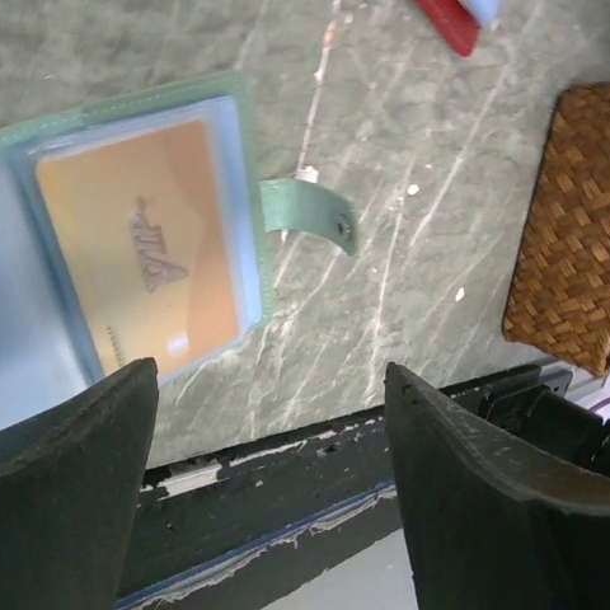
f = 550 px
What's the depth of the card holder at pixel (33, 254) in this frame (centimetres)? Just the number.
16.3
What's the grasp width for the tan credit card (centimetres)? Just the number.
5.5
Taking depth into account, what's the distance between the tan credit card at pixel (130, 191) and the card holder at pixel (33, 254) (centimetres)? Just the number.
3.4
